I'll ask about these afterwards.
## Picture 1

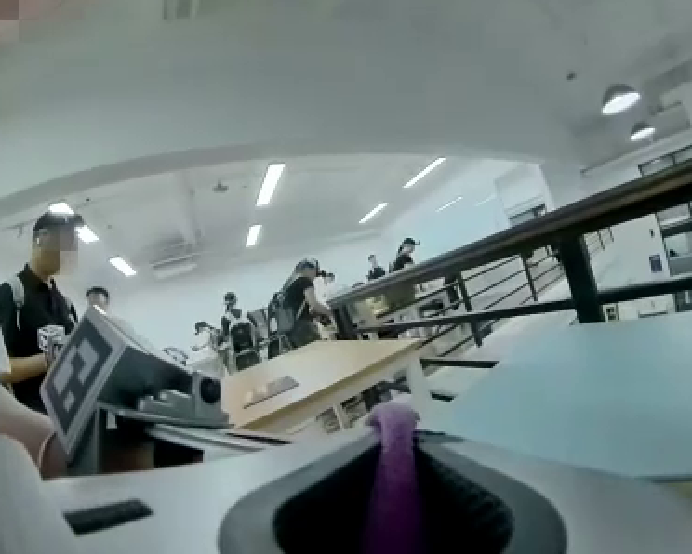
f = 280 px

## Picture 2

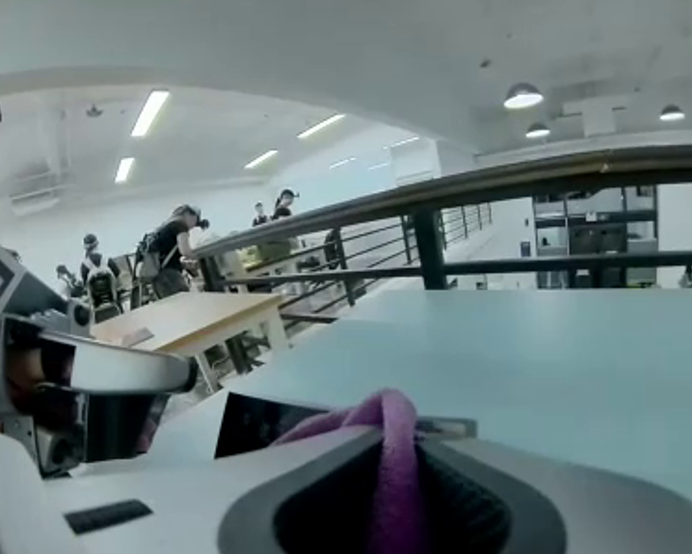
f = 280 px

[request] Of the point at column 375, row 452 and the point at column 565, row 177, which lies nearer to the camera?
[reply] The point at column 375, row 452
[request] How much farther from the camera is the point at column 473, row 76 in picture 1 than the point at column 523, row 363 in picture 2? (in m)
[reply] 2.43 metres
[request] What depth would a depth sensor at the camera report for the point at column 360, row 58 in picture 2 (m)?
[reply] 2.54 metres
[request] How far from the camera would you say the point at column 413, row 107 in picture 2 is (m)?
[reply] 3.41 metres
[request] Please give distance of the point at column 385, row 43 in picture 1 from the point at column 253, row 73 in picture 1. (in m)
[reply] 1.38 metres
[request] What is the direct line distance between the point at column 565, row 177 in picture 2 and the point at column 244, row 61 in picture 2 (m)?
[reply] 2.30 metres
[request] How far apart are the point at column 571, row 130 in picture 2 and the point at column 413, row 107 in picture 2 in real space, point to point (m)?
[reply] 3.67 metres
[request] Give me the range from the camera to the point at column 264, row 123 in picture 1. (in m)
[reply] 1.85 metres
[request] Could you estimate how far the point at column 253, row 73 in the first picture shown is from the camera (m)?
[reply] 1.82 metres
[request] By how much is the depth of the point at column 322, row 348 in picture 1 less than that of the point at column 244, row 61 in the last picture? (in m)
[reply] 0.29 metres
